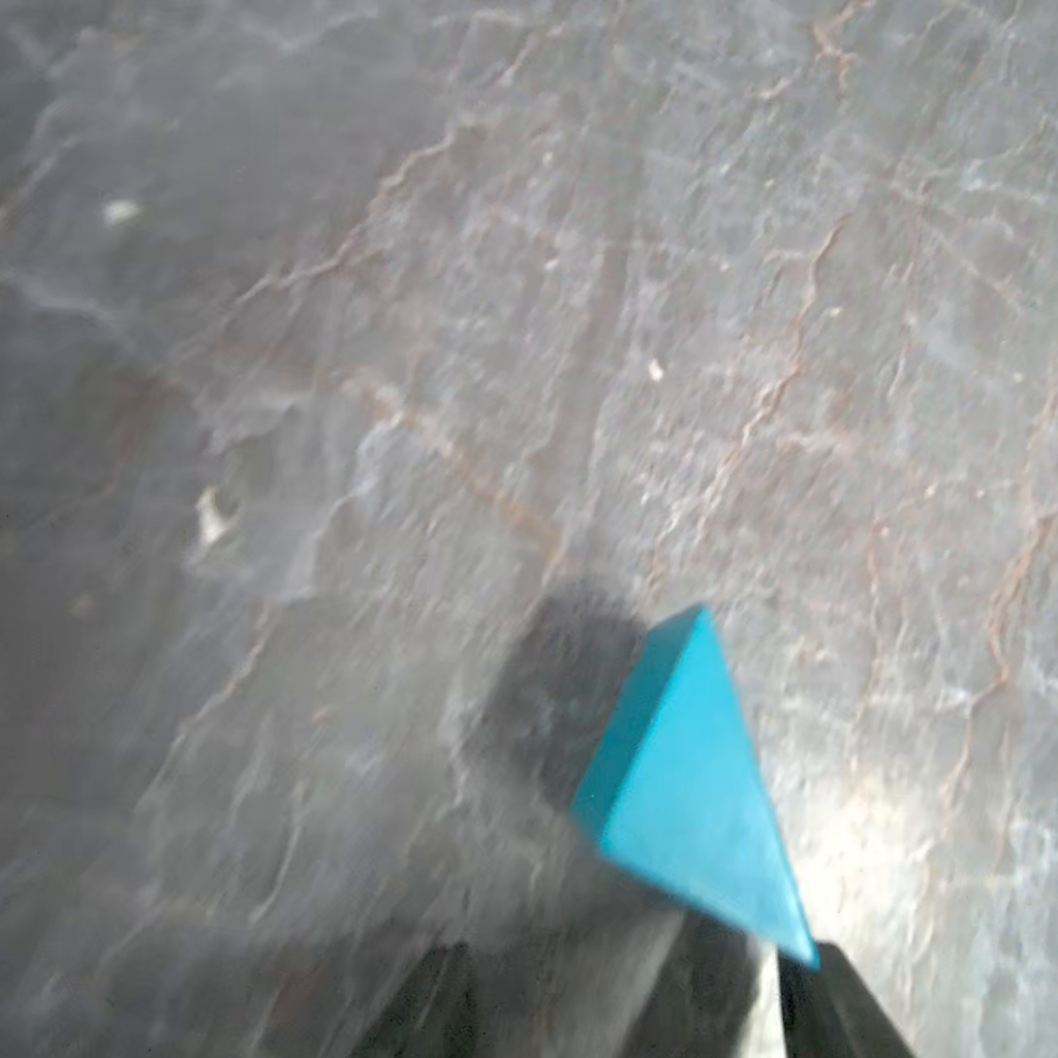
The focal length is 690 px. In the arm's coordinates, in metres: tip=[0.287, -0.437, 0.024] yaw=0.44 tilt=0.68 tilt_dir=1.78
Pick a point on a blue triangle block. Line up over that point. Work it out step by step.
Blue triangle block: pixel (690, 794)
Spot straight below the gripper: (610, 978)
Gap right in the picture ≈ 0.006 m
Gap up in the picture ≈ 0.026 m
Picture right, in the arm's axes = (cos(yaw), sin(yaw)) = (cos(0.44), sin(0.44)) = (0.905, 0.426)
Picture up, in the arm's axes = (-sin(yaw), cos(yaw)) = (-0.426, 0.905)
Move = gap right * picture right + gap up * picture up = 0.006 * (0.905, 0.426) + 0.026 * (-0.426, 0.905) = (-0.006, 0.026) m
New position = tip + move = (0.287, -0.437) + (-0.006, 0.026) = (0.281, -0.411) m
Length of the move = sqrt((-0.006)^2 + 0.026^2) = 0.027 m
Lined up to begin with (within 0.02 m)? 0.027 >= 0.02, so no
